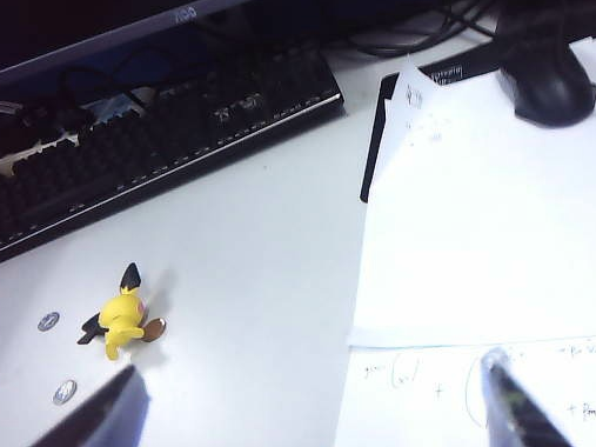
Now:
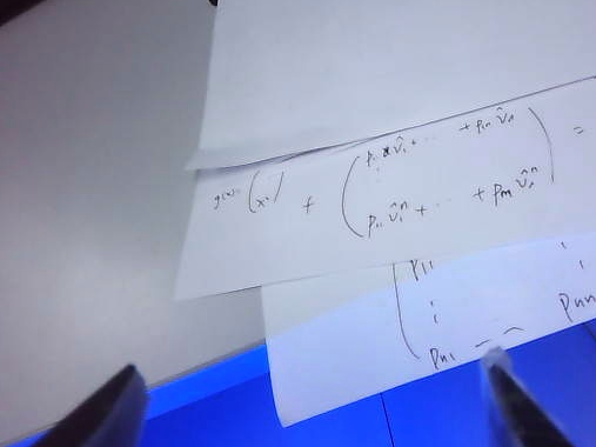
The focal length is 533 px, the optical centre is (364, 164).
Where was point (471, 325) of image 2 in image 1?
out of view
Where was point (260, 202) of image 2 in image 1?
[401, 380]
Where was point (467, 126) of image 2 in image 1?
[563, 349]
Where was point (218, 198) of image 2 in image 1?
[367, 369]
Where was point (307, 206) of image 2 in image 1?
[438, 391]
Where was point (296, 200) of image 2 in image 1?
[430, 384]
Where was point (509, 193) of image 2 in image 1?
[594, 413]
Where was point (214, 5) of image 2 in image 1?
[364, 202]
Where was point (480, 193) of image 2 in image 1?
[572, 408]
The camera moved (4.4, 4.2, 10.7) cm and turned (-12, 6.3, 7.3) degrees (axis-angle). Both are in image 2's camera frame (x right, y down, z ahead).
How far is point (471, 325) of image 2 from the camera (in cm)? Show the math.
Match in image 1: out of view, so can't triangulate
Depth by eye ≈ 17.6 cm
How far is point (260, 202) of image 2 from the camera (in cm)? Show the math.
Match in image 1: (401, 380)
Lens distortion: small
Without the rotation = (401, 380) rotated by (12, -6.3, -7.3) degrees = (360, 256)
Disparity in x = 360 − 260 = 100 px
Pixels from centre = 360 − 364 = -4 px
Depth = (focal length × move right − pixels from centre × move ahead) / disparity = (533 × 4.4 − (-4) × 10.7) / 100 = (2345.2 − (-42.8)) / 100 = 2388 / 100 = 23.9 cm
